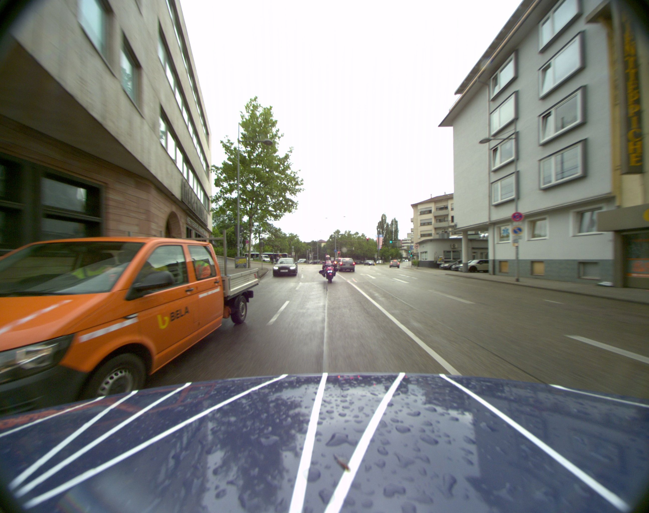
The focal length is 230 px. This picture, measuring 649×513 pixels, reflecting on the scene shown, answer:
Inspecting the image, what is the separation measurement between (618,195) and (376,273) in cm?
1468

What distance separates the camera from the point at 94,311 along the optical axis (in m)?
2.11

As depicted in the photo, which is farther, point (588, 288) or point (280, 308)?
point (588, 288)

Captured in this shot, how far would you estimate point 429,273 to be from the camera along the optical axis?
21.3 meters

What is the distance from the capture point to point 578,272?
12152mm

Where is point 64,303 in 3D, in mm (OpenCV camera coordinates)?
(-2405, 407, 2096)

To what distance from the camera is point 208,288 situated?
401 centimetres

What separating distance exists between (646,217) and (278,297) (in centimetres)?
1482

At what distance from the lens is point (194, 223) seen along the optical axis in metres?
17.2

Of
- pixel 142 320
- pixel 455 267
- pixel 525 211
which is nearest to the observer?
pixel 142 320

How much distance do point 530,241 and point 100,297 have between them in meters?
20.3

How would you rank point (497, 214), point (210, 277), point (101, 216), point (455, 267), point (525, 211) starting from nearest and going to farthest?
1. point (210, 277)
2. point (101, 216)
3. point (525, 211)
4. point (497, 214)
5. point (455, 267)

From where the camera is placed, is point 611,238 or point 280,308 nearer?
point 280,308

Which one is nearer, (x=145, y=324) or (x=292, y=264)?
(x=145, y=324)

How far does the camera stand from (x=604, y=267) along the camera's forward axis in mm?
10922

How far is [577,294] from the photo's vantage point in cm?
978

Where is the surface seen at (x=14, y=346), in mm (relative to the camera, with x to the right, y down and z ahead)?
(-2322, 649, 1700)

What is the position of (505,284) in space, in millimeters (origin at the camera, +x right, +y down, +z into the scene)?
(10407, 1491, 13170)

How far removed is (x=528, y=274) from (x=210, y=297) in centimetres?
1922

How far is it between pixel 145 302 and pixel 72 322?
538mm

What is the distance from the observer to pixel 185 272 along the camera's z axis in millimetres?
3463

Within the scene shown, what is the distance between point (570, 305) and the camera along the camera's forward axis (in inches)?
300

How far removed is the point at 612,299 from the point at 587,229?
17.9 ft
